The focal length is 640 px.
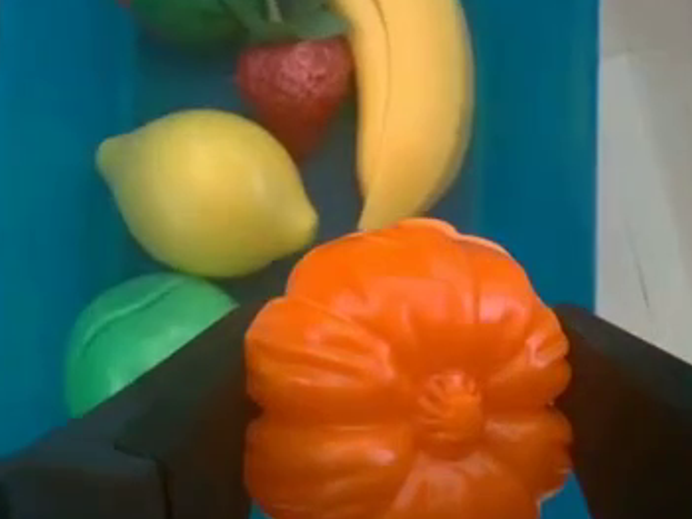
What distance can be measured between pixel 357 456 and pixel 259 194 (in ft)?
0.285

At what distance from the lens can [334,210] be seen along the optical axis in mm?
192

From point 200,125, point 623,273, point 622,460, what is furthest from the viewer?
point 623,273

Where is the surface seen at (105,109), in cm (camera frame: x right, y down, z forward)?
(-6.8, -4.2, 17.6)

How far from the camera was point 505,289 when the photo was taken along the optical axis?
0.088 metres

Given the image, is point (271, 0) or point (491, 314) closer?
point (491, 314)

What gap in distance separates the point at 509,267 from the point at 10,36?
4.45 inches

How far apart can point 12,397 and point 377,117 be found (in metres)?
0.110

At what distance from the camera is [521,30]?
0.163 m

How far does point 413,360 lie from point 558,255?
0.251ft

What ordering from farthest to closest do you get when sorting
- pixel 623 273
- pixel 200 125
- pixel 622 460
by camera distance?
pixel 623 273 → pixel 200 125 → pixel 622 460

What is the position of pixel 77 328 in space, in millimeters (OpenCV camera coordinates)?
(-67, 17, 158)

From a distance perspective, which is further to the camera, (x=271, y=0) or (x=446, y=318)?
(x=271, y=0)

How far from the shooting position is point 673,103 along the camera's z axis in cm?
20.2

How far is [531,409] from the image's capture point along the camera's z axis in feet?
0.287

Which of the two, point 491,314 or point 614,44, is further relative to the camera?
point 614,44

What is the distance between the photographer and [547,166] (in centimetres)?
15.2

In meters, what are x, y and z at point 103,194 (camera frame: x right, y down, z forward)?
(-0.068, -0.018, 0.176)

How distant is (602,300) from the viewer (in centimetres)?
20.1

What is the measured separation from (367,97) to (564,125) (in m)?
0.052

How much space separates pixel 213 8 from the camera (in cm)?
16.2

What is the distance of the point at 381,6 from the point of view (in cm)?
16.5

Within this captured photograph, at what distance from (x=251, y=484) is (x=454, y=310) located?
0.036 m
